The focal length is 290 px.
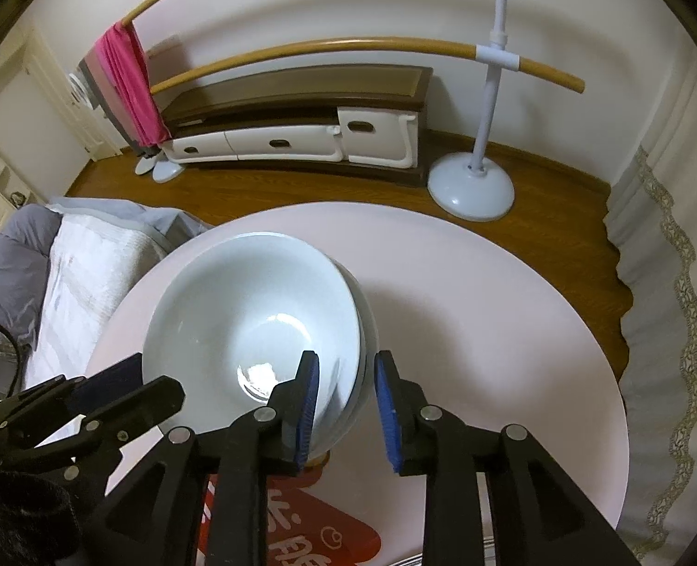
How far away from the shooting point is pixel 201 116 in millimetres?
971

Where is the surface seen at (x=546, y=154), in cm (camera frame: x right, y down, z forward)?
(90.9, -58.5, 96.9)

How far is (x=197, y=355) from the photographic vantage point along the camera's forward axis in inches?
5.52

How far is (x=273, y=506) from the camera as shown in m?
0.15

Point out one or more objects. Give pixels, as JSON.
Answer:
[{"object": "grey-covered bed", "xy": [48, 268]}, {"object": "lace curtain", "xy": [663, 305]}]

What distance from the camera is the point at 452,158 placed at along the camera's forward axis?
1027 mm

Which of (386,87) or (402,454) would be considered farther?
(386,87)

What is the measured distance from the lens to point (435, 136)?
1.12 metres

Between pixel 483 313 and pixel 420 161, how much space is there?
974 millimetres

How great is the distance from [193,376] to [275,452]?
96 mm

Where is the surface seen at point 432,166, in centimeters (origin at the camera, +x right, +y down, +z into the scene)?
(34.4, -47.8, 106.6)

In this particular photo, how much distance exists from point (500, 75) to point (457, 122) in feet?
1.55

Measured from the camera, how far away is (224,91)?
99.0 centimetres

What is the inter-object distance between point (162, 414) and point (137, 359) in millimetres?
42

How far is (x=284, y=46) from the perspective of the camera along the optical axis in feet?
2.11

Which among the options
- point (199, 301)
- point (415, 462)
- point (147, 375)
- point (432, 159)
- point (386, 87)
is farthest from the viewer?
point (432, 159)

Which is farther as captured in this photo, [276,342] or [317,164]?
[317,164]

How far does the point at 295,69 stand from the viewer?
37.43 inches
